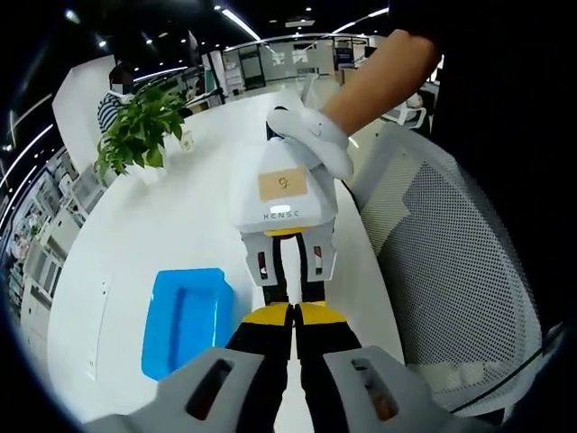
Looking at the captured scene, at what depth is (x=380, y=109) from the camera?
0.595 ft

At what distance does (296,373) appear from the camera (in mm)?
171

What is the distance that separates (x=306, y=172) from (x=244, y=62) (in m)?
6.43

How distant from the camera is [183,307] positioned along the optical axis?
0.793 ft

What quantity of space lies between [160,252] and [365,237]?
1.321 feet

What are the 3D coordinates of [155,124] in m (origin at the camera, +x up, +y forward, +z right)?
(0.283, 0.421, -0.420)

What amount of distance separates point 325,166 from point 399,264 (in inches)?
10.08

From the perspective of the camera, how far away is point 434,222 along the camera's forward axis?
0.21 meters

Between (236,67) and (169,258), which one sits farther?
(236,67)

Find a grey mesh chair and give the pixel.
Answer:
(451,262)

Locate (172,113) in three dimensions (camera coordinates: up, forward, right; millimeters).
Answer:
(327, 446, -377)

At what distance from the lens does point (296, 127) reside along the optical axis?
9.5 cm

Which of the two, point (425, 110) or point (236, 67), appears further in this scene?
point (236, 67)

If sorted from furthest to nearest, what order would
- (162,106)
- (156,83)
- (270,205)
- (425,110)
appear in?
(156,83), (425,110), (162,106), (270,205)

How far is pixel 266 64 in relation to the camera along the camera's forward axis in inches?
174.20

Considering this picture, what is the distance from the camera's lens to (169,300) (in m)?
0.23

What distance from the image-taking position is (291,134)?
0.10 metres

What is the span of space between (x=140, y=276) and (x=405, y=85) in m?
0.56
